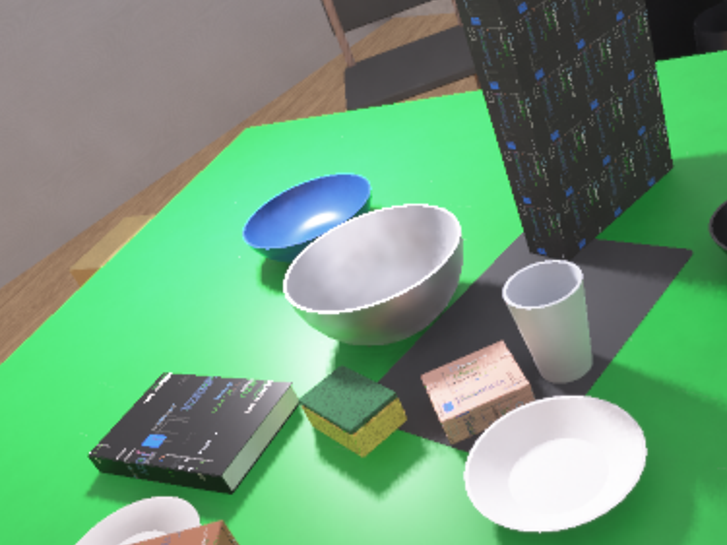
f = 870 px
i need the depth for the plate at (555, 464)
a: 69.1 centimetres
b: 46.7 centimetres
a
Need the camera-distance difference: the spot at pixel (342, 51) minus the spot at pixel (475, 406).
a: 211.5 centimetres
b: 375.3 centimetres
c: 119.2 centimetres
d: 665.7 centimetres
a
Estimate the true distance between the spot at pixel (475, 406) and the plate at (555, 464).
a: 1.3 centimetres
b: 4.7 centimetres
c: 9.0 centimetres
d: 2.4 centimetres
c
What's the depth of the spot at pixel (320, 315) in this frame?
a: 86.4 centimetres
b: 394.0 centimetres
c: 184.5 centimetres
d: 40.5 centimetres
a
